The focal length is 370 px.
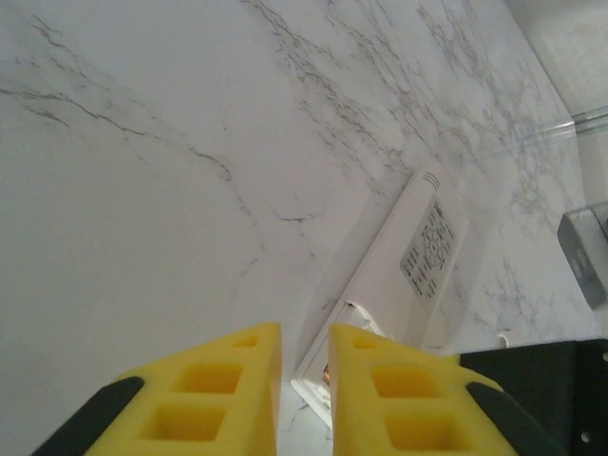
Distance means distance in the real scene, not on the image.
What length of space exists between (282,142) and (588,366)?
0.135 meters

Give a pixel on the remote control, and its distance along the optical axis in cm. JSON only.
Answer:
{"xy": [408, 275], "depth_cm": 17.9}

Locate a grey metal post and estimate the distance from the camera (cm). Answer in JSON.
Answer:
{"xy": [584, 251], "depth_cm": 17.0}

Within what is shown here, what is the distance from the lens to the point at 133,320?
107 mm

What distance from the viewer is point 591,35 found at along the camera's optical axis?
526mm

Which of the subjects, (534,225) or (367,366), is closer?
(367,366)

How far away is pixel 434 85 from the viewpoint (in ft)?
0.902

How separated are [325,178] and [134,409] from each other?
13.4 centimetres

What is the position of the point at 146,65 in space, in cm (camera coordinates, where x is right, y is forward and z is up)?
(-5.1, 12.1, 5.3)

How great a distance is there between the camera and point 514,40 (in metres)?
0.460

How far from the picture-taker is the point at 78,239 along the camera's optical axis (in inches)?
3.96

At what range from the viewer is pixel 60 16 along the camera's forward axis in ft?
0.346

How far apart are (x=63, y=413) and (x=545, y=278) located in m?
0.451

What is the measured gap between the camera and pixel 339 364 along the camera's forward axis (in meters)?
0.070

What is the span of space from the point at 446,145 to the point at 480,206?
0.209 feet

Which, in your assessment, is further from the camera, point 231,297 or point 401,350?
point 231,297

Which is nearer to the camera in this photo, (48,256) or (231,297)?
(48,256)

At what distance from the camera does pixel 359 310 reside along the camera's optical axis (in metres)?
0.160

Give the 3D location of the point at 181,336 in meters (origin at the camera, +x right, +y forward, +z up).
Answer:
(-0.038, 0.117, -0.035)
